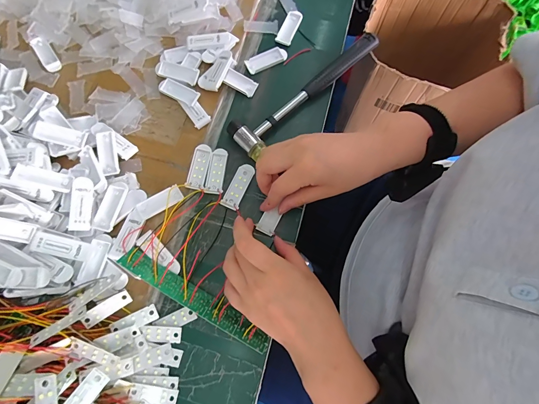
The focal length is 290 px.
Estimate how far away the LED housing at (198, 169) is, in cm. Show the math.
Endpoints: (205, 144), (193, 189)
True size ≈ 5.6 cm
Apparent size = sqrt((205 - 193)^2 + (189 - 144)^2) = 47 px
Depth = focal length * true size / apparent size = 290 * 5.6 / 47 = 34.6 cm
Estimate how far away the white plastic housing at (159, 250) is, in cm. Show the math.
Endpoints: (143, 234), (178, 274)
True size ≈ 5.8 cm
Apparent size = sqrt((178 - 143)^2 + (274 - 234)^2) = 53 px
Depth = focal length * true size / apparent size = 290 * 5.8 / 53 = 31.7 cm
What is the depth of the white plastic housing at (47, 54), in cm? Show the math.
Endpoints: (35, 37), (56, 71)
True size ≈ 5.4 cm
Apparent size = sqrt((56 - 35)^2 + (71 - 37)^2) = 40 px
Depth = focal length * true size / apparent size = 290 * 5.4 / 40 = 39.1 cm
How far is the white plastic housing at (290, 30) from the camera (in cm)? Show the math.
Endpoints: (297, 10), (281, 44)
True size ≈ 5.2 cm
Apparent size = sqrt((297 - 281)^2 + (44 - 10)^2) = 38 px
Depth = focal length * true size / apparent size = 290 * 5.2 / 38 = 39.7 cm
